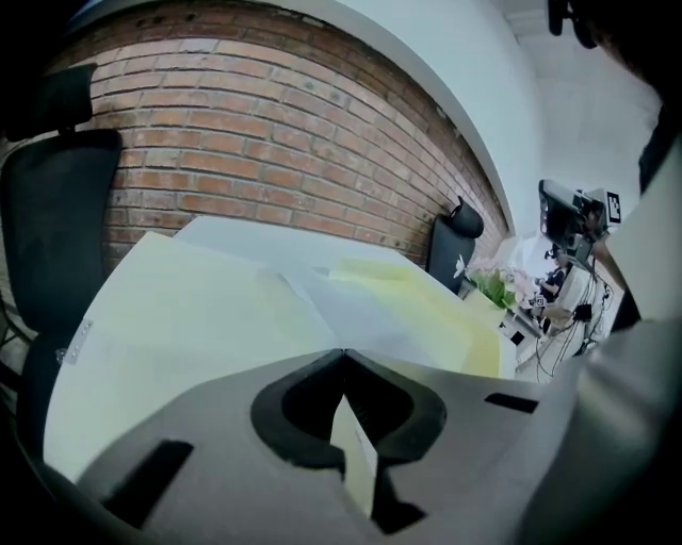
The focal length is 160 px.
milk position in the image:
not found
pixel of the brick wall:
<265, 138>
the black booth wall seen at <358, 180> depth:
no black booth wall in this image
